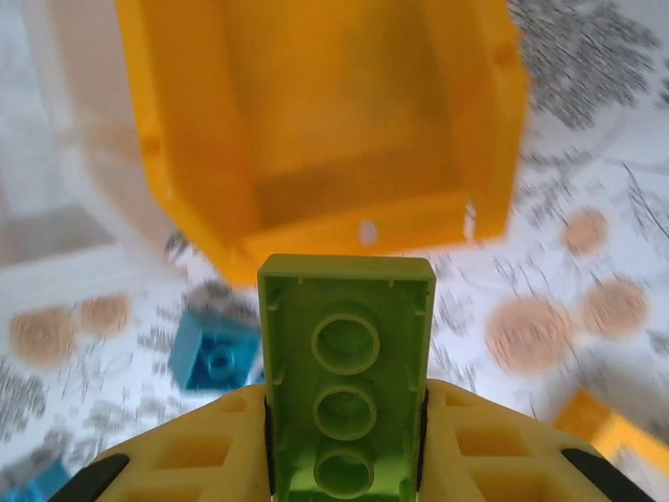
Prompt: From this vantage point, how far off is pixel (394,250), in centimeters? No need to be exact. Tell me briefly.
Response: The range from the camera to pixel (394,250) is 16 centimeters.

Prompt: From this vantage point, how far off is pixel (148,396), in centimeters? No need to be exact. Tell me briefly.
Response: The range from the camera to pixel (148,396) is 22 centimeters.

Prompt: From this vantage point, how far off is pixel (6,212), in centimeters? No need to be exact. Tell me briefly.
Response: The range from the camera to pixel (6,212) is 22 centimeters.

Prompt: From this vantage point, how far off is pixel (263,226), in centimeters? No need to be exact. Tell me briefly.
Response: The range from the camera to pixel (263,226) is 21 centimeters.

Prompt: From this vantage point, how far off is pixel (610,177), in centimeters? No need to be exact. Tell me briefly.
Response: The range from the camera to pixel (610,177) is 19 centimeters.

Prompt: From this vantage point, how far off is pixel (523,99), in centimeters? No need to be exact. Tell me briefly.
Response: The range from the camera to pixel (523,99) is 12 centimeters.

